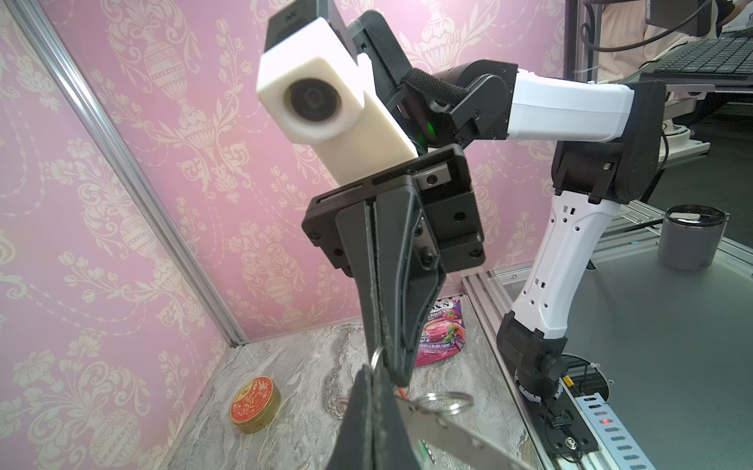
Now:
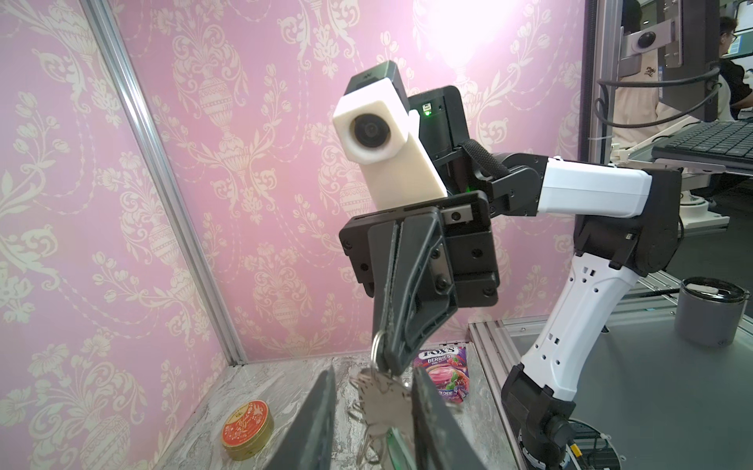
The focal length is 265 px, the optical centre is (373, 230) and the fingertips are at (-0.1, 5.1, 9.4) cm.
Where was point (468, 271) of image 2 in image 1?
[453, 235]
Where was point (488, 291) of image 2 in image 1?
[475, 252]
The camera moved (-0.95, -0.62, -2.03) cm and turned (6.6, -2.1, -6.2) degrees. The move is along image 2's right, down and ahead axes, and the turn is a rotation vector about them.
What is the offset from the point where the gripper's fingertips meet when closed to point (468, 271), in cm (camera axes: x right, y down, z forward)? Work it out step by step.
Match in image 1: (453, 235)
Lens distortion: small
Without the rotation = (453, 235) rotated by (-6.6, 2.1, 6.2) degrees = (462, 275)
Parallax in x = 462 - 468 = -6 px, too small to triangulate
Depth by eye: about 17.6 cm
Right of the camera: about 6.4 cm
Down from the camera: about 2.5 cm
From the fingertips = (right, down, depth) - fingertips = (6.4, 2.5, 17.6) - (-0.1, 5.1, 9.4) = (6.5, -2.6, 8.2) cm
Between the fingers? no
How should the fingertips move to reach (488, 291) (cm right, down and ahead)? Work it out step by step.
Match in image 1: (475, 252)
Lens distortion: small
Without the rotation = (475, 252) rotated by (-6.6, 2.1, 6.2) degrees = (484, 296)
Parallax in y = 296 - 291 = 5 px, too small to triangulate
Depth by eye: about 17.3 cm
Right of the camera: about 7.5 cm
Down from the camera: about 3.7 cm
From the fingertips = (right, down, depth) - fingertips = (7.5, 3.7, 17.3) - (-0.1, 5.1, 9.4) = (7.6, -1.4, 7.9) cm
Between the fingers? no
